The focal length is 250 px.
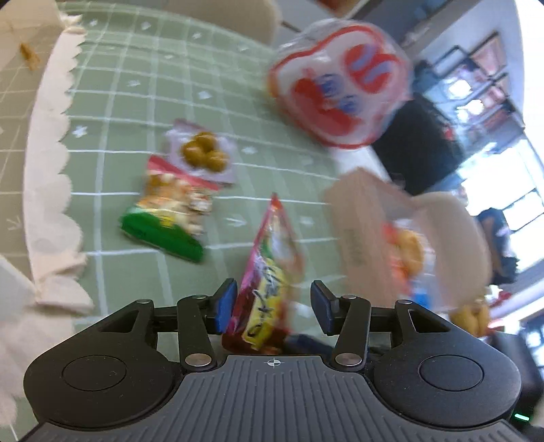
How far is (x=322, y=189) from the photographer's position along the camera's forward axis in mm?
350

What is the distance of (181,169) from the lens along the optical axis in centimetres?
22.7

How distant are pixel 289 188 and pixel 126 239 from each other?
198mm

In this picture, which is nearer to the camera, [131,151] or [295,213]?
[131,151]

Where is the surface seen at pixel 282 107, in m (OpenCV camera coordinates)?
(0.015, -0.183, 0.368)

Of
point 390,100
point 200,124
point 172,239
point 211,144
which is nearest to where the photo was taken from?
point 172,239

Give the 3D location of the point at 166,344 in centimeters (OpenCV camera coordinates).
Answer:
(-7.3, 8.2, 14.8)

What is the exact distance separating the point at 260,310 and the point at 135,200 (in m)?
0.136

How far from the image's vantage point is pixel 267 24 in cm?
66.7

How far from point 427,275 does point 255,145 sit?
33.7 cm

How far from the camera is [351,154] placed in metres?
0.471

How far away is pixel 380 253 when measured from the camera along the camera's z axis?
0.256 meters

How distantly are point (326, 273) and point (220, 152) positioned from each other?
0.563 feet

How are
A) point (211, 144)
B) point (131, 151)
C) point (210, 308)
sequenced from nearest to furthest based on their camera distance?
point (210, 308)
point (131, 151)
point (211, 144)

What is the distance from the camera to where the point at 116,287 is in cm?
14.9

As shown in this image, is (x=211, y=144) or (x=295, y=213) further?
(x=295, y=213)

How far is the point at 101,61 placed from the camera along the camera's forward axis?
224 millimetres

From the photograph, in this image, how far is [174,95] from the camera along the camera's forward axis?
271mm

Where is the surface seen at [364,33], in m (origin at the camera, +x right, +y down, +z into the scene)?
(0.132, -0.274, 0.271)

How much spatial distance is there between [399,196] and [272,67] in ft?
0.914

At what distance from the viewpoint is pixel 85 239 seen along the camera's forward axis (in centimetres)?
14.8

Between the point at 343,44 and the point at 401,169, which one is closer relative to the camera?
the point at 343,44

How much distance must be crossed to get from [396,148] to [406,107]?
1.256ft
